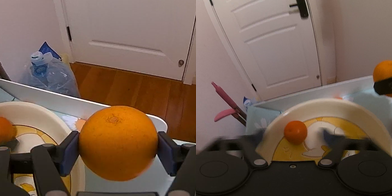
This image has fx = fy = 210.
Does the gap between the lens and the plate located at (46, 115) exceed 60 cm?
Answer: no
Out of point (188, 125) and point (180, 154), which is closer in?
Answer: point (180, 154)
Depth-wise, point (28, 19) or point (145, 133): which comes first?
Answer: point (145, 133)
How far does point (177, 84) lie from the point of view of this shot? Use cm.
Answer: 131.0 cm
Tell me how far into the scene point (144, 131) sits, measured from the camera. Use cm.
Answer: 12.4 cm
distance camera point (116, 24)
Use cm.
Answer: 116.5 cm
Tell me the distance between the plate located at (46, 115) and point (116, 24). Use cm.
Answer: 103.8 cm
